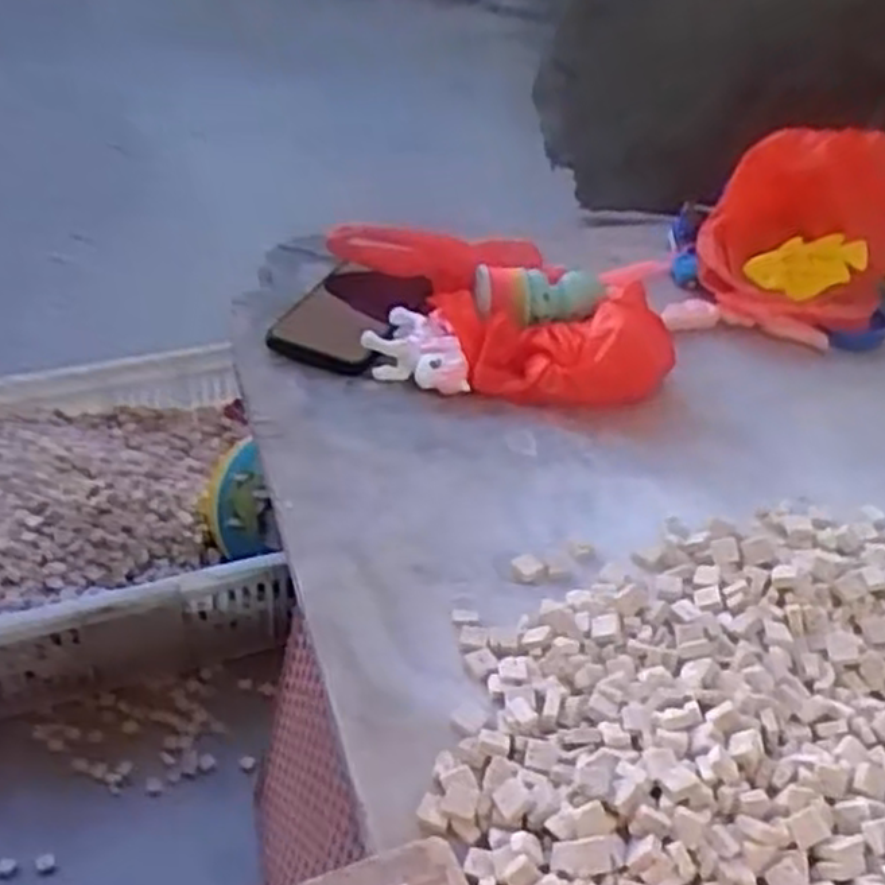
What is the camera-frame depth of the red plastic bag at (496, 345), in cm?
82.0
